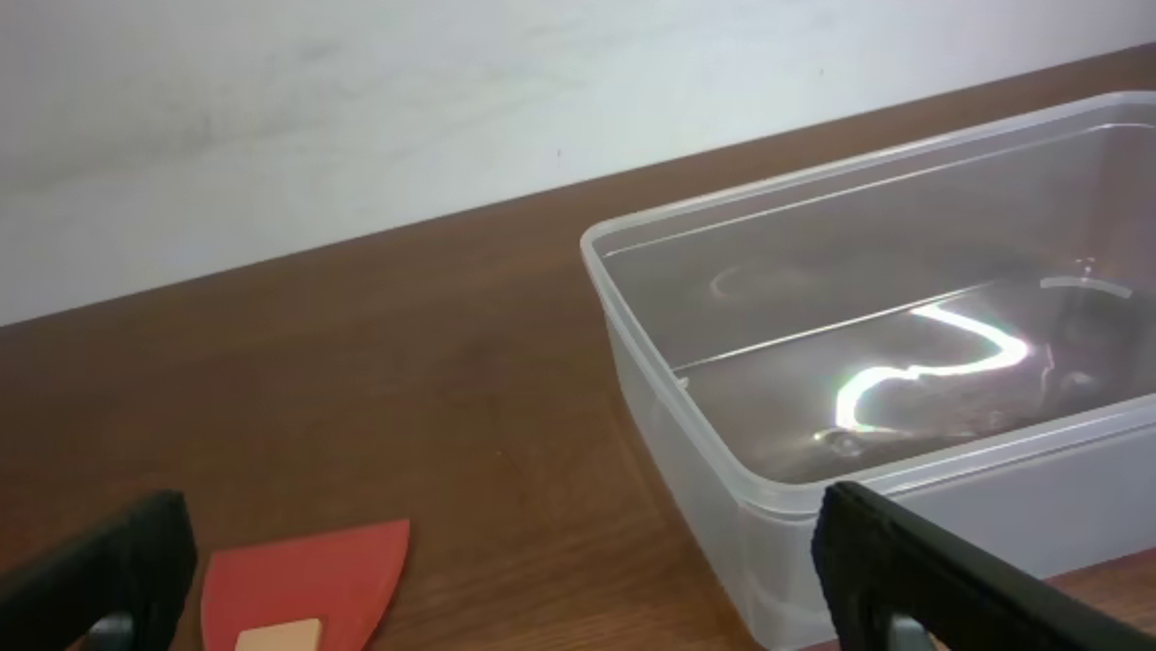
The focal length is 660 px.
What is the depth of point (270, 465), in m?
0.37
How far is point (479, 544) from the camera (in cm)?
29.9
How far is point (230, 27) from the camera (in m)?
0.52
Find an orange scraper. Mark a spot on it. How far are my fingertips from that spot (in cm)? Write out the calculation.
Where the fingertips would meet: at (503, 520), depth ≈ 9.5 cm
Orange scraper: at (297, 593), depth ≈ 28.5 cm
Ahead = object depth − fingertip depth = 28.5 − 9.5 = 19.0 cm
Right of the fingertips ≈ -9.2 cm
Down from the fingertips ≈ 9.9 cm
Straight-line distance = √(ahead² + right² + down²) = √(19.0² + (-9.2)² + 9.9²) = 23.3 cm
